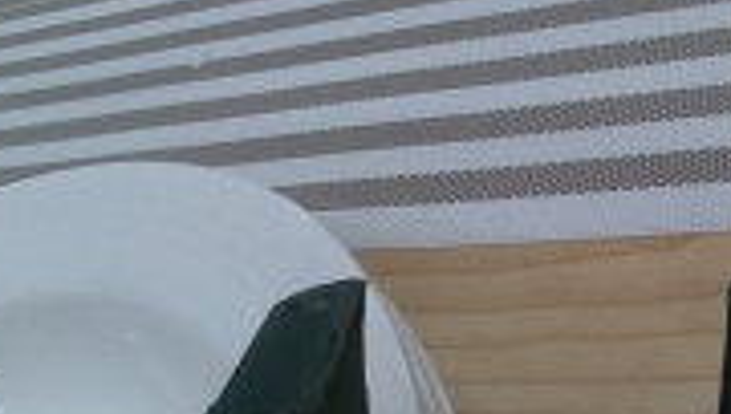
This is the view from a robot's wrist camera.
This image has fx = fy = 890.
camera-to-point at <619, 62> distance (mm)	238
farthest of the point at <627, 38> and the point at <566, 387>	point at <627, 38>
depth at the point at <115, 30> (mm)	388
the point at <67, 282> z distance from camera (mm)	195
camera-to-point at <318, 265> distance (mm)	150
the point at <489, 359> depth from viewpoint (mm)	189
